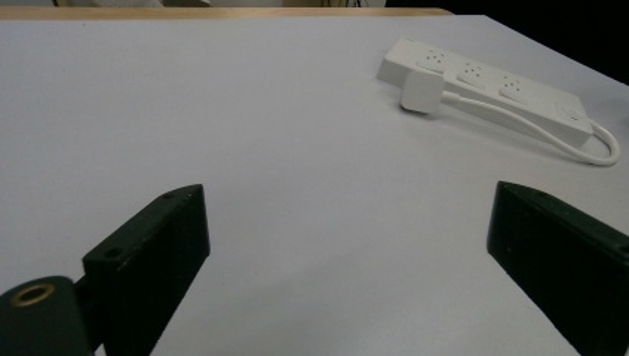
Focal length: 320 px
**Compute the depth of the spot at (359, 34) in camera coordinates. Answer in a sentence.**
From the lens, the spot at (359, 34) is about 443 mm away.

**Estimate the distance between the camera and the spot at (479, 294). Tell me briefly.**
The spot at (479, 294) is at a depth of 182 mm.

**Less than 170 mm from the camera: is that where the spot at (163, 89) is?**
No

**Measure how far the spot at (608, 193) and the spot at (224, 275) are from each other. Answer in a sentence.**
From the spot at (608, 193) to the spot at (224, 275) it is 323 mm.

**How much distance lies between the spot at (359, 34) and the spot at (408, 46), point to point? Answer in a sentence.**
Measured point to point, the spot at (359, 34) and the spot at (408, 46) are 94 mm apart.

